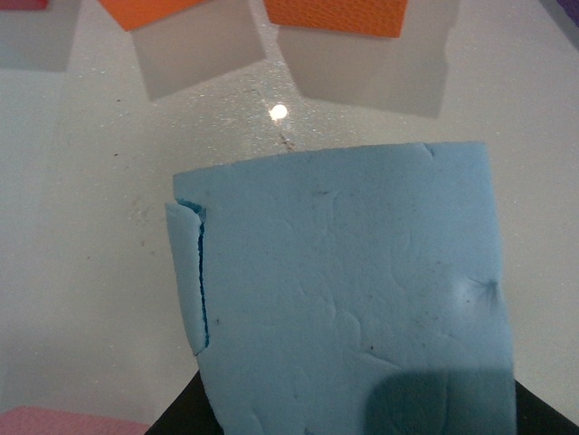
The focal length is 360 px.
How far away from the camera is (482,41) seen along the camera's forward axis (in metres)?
0.154

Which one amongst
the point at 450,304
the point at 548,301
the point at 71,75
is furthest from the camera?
the point at 71,75

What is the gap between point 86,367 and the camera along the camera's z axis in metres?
0.156

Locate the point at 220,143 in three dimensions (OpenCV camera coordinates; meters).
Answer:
(-0.032, -0.036, 0.165)

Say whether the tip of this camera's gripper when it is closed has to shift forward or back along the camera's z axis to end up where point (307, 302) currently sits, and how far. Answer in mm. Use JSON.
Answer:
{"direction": "back", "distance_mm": 37}

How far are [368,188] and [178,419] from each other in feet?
0.172

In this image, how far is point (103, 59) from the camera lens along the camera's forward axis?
0.181 m

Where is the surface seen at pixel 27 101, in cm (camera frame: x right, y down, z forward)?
(-13.5, -6.2, 18.4)

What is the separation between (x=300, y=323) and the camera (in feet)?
0.207

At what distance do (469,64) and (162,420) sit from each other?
170 mm

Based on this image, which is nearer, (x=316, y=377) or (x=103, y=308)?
(x=316, y=377)

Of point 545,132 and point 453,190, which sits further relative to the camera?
point 545,132

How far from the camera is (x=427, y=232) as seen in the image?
6.3 centimetres

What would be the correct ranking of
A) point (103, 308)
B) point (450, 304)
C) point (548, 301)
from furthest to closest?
point (103, 308) → point (548, 301) → point (450, 304)

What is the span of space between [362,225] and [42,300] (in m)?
0.166

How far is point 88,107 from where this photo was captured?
0.584ft

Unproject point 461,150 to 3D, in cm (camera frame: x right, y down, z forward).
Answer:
(3.1, -1.3, 6.6)

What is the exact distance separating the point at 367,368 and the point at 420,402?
0.010m

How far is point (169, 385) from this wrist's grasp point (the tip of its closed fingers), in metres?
0.090

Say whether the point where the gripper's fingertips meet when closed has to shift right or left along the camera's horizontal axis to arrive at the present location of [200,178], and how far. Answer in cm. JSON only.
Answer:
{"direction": "left", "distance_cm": 2.5}

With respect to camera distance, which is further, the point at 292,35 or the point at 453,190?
the point at 292,35

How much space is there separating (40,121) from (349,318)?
0.635 feet

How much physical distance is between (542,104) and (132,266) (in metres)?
0.189

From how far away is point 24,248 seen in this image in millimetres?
171

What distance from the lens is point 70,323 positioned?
16.1cm

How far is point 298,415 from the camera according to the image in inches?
2.43

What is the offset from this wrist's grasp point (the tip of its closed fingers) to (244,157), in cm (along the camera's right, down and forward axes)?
(-2.8, -5.2, 6.2)
